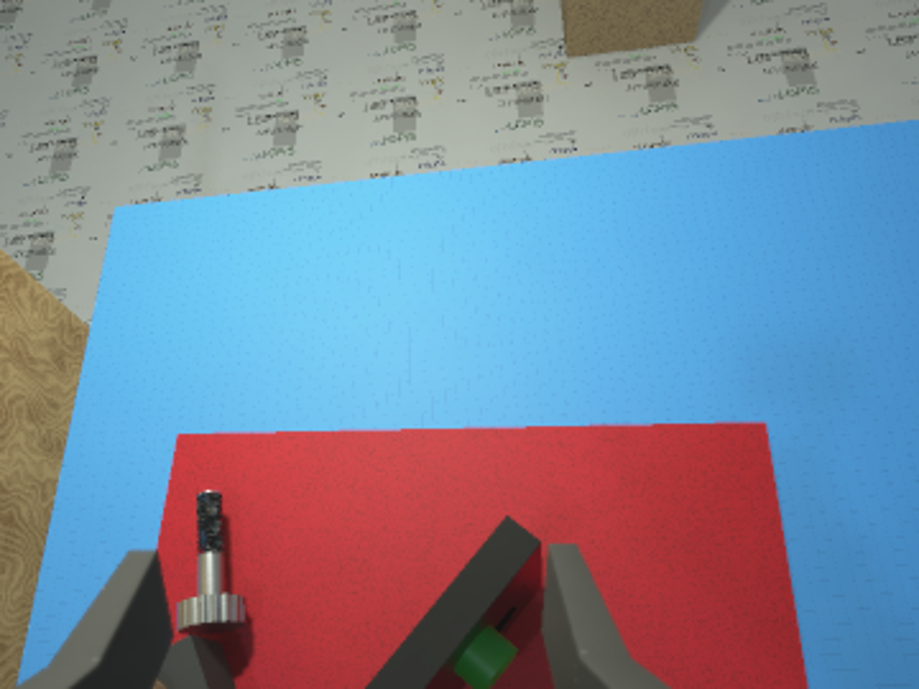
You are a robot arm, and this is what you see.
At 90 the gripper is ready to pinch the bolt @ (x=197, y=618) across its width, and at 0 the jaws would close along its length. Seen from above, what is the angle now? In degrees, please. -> 83°
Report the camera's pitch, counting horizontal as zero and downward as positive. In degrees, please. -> 61°
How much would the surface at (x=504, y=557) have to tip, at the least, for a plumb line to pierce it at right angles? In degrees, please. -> 1°
